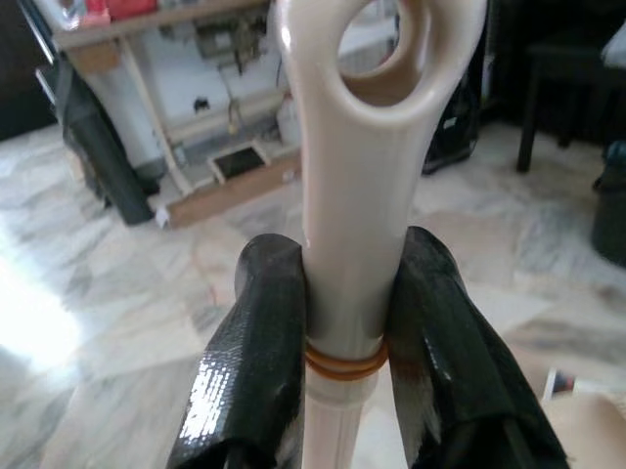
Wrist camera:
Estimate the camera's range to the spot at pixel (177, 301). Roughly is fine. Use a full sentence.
Looking through the camera, the spot at pixel (177, 301) is about 122 centimeters away.
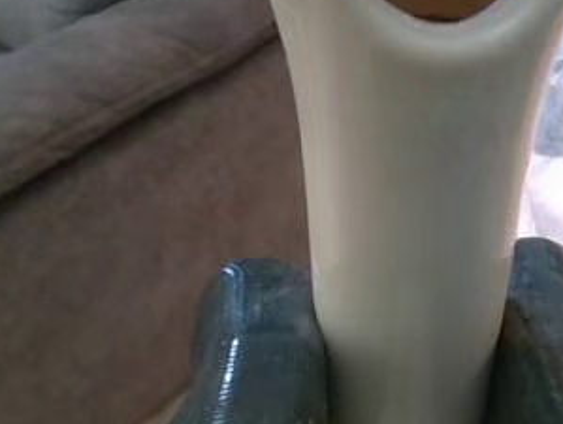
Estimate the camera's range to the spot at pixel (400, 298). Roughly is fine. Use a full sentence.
Looking through the camera, the spot at pixel (400, 298) is about 7 centimeters away.
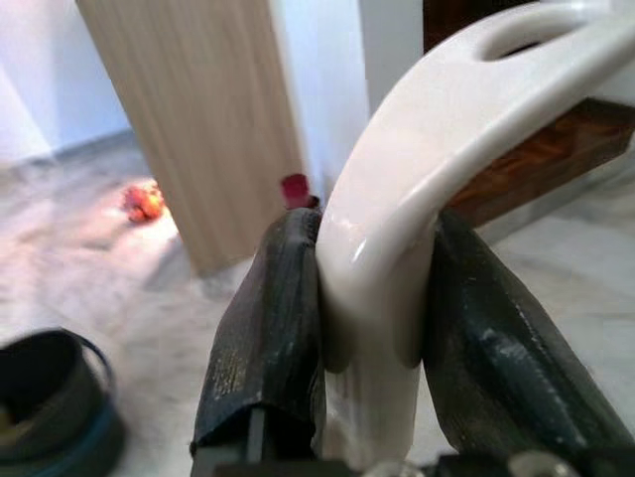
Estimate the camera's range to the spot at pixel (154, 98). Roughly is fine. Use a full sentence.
Looking through the camera, the spot at pixel (154, 98) is about 104 centimeters away.
